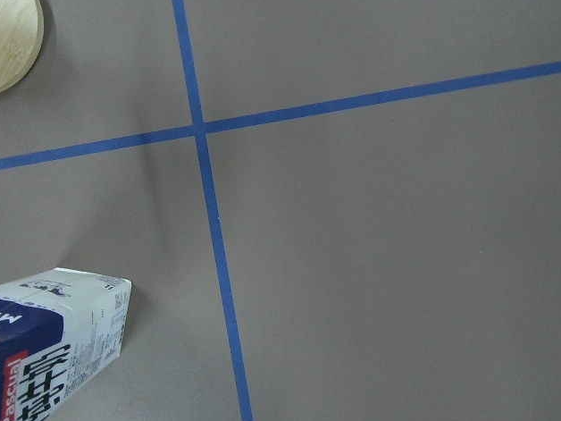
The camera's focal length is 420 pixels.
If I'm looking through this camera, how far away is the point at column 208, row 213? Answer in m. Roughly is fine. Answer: 0.38
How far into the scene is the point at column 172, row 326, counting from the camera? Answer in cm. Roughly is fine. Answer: 38
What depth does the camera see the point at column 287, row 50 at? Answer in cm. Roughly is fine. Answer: 37
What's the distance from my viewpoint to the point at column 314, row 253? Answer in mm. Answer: 374
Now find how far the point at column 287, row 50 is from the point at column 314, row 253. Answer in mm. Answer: 182
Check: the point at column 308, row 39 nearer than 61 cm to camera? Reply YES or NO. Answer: YES
